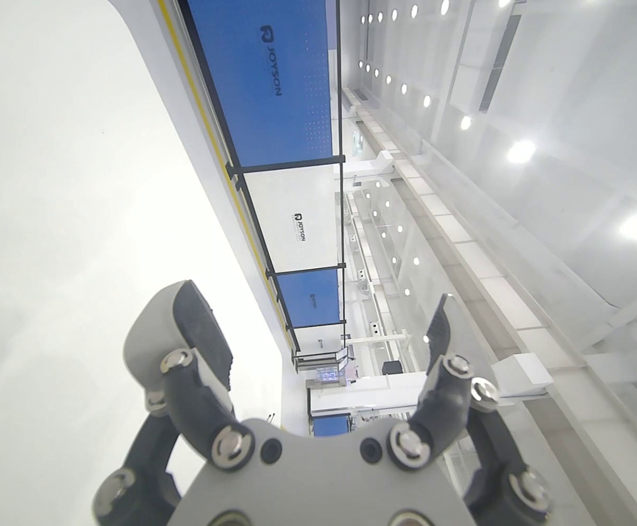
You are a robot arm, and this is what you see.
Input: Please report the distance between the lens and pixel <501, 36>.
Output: Roughly 2.958 m from the viewpoint.
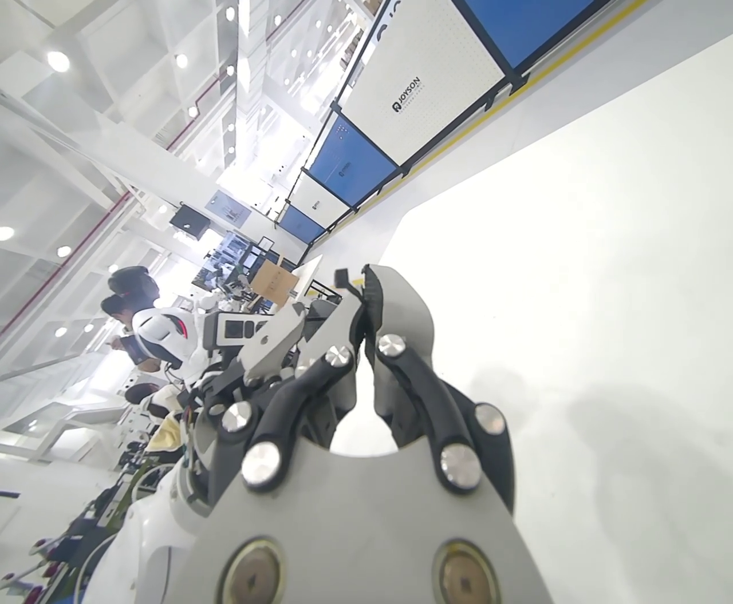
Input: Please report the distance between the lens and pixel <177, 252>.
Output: Roughly 4.698 m from the viewpoint.
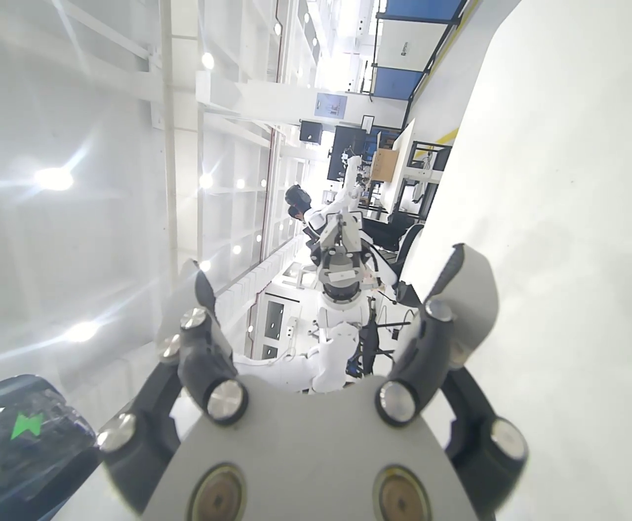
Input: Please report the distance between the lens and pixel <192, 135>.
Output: Roughly 3.797 m from the viewpoint.
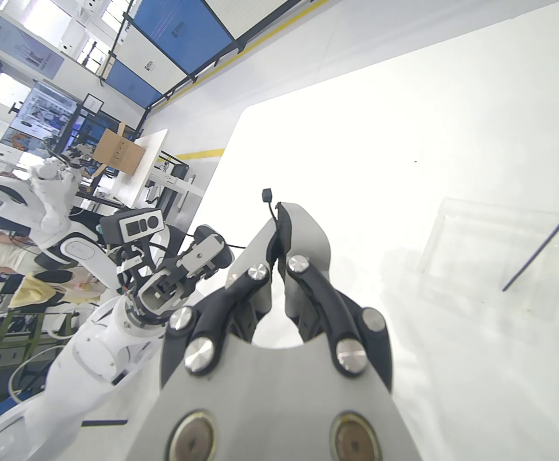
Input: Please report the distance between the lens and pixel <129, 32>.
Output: Roughly 2.771 m from the viewpoint.
